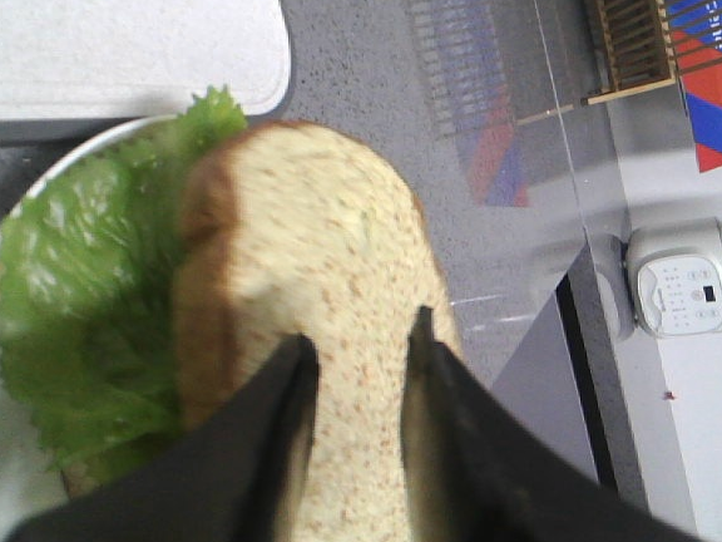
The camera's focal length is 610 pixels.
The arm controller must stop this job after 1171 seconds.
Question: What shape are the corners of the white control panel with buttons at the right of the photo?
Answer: Rounded

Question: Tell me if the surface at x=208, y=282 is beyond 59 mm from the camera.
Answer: Yep.

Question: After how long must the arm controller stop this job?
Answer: 1171 seconds

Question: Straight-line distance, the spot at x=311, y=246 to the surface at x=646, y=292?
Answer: ~1157 mm

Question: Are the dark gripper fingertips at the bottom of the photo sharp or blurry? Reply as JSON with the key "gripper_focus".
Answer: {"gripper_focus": "blurry"}

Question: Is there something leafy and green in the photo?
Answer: Yes, there is.

